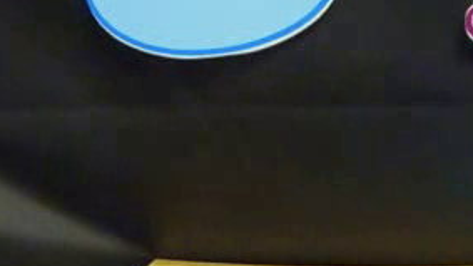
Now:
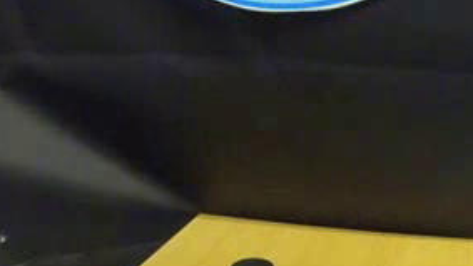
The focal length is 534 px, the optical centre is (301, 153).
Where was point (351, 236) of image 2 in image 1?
out of view
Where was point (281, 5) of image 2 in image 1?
[204, 51]
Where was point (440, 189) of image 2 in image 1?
[387, 221]
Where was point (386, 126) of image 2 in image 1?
[325, 162]
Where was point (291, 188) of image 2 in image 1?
[239, 228]
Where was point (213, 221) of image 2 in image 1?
out of view
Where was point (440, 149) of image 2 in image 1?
[382, 181]
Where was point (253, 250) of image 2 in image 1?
out of view
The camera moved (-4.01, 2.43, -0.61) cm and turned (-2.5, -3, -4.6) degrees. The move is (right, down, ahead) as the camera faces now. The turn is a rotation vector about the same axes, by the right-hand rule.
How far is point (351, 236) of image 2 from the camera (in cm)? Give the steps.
Same point in image 1: out of view, so can't triangulate
Depth by eye ~ 72.0 cm
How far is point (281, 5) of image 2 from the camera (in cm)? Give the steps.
Same point in image 1: (204, 51)
Lens distortion: too large to triangulate
Depth by eye ~ 54.8 cm
